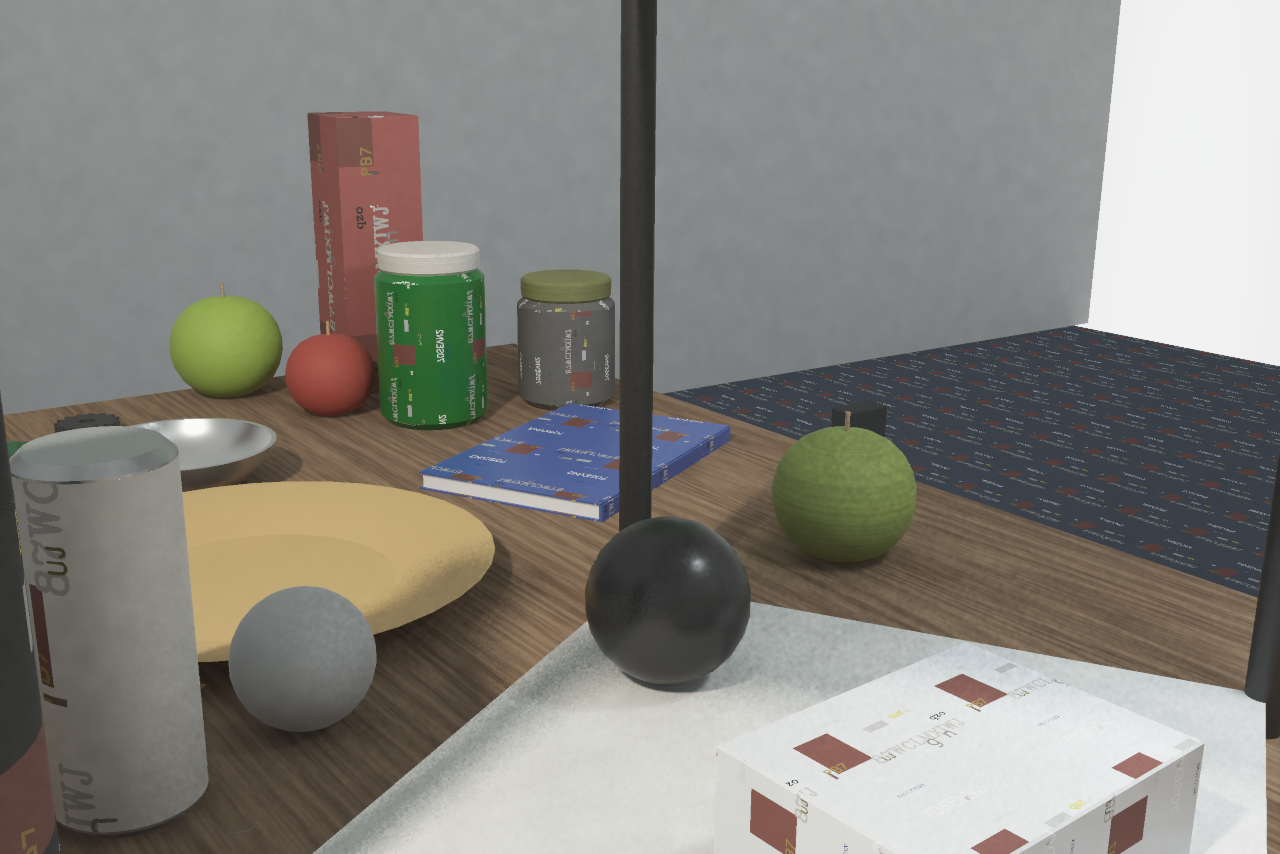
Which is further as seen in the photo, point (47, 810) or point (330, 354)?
point (330, 354)

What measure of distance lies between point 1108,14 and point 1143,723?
5346 mm

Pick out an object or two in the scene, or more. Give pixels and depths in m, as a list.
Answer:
- can [112,627]: 0.430 m

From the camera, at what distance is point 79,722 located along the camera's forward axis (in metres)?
0.438

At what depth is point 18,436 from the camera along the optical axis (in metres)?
0.917

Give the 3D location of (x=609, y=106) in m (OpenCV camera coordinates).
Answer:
(-0.092, -0.970, 4.013)

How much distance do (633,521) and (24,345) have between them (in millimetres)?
3025

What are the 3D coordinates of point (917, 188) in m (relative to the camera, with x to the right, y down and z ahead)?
(1.010, -0.868, 4.825)

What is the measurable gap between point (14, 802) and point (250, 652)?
0.180 m

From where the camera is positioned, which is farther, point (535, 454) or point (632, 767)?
point (535, 454)

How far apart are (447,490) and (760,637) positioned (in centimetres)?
29.1

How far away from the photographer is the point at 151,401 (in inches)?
39.72

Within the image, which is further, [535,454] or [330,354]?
[330,354]

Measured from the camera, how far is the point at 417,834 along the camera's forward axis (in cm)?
43.1

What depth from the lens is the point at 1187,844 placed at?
412 millimetres

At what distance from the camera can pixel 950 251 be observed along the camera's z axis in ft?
16.404

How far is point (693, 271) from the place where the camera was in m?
4.337

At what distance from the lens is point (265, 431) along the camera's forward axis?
2.742 ft
